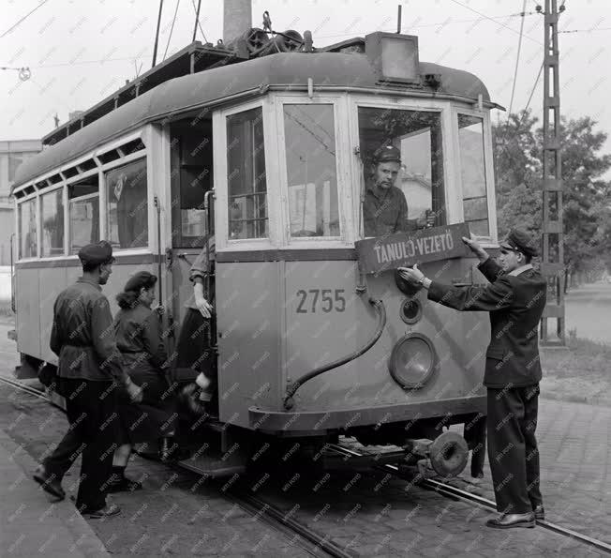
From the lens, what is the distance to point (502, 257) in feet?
18.6

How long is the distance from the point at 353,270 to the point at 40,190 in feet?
19.0

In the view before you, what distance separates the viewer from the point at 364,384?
5.68m

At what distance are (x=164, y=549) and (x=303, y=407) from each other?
120cm

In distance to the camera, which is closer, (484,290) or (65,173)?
(484,290)

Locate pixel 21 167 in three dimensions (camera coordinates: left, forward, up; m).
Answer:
(3.68, 11.18, 1.44)

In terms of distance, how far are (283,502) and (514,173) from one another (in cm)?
3147

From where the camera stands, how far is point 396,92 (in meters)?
5.89

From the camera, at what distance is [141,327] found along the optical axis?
649cm

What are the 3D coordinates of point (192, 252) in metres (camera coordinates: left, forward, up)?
(0.91, 6.94, 0.21)

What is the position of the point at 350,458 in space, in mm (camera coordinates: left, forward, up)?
(-296, 5738, -1190)

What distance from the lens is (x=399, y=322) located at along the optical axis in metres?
5.81

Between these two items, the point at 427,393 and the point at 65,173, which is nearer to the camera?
the point at 427,393

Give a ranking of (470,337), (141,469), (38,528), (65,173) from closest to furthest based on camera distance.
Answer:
(38,528) < (470,337) < (141,469) < (65,173)

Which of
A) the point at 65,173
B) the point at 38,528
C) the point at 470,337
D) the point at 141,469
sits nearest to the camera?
the point at 38,528

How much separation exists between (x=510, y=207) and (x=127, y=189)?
86.1 feet

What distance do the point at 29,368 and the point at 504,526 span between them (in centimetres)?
824

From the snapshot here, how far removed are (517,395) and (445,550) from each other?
1.08 metres

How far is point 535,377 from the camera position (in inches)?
216

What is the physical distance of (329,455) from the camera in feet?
19.2

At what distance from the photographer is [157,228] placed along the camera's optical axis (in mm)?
6773

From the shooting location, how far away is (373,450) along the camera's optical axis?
6.84 metres
